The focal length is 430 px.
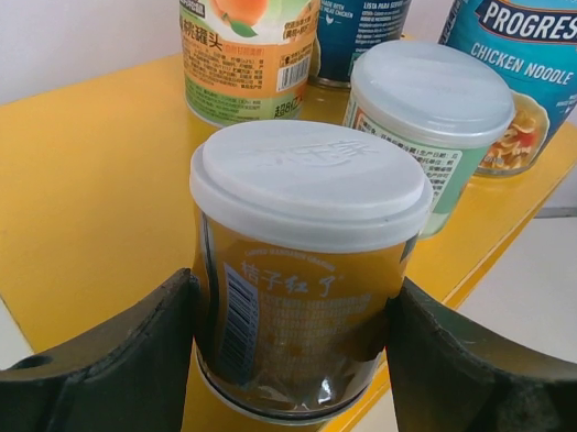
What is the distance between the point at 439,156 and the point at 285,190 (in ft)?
0.30

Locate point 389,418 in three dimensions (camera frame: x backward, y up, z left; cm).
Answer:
(-49.1, -23.7, -11.8)

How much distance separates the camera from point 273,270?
3.90 inches

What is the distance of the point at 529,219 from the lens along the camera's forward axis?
0.812 feet

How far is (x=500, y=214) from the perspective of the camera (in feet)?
0.76

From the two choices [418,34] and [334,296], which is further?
[418,34]

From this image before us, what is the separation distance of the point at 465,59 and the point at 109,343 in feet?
0.60

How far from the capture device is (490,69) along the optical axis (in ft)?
0.61

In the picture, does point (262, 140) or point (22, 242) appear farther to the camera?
point (22, 242)

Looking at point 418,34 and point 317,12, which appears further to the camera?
point 418,34

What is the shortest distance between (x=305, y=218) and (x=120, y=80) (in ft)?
0.74

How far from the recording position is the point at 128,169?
218mm

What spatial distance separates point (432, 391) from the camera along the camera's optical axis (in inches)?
3.56

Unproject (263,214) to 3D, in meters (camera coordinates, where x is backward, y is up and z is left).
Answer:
(-0.094, 0.000, 0.005)

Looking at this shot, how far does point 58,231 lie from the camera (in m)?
0.19

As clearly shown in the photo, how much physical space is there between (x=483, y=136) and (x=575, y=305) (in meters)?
0.62

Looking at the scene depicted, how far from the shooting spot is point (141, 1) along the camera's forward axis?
0.43 meters

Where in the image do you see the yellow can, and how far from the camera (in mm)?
(309, 184), 101 mm
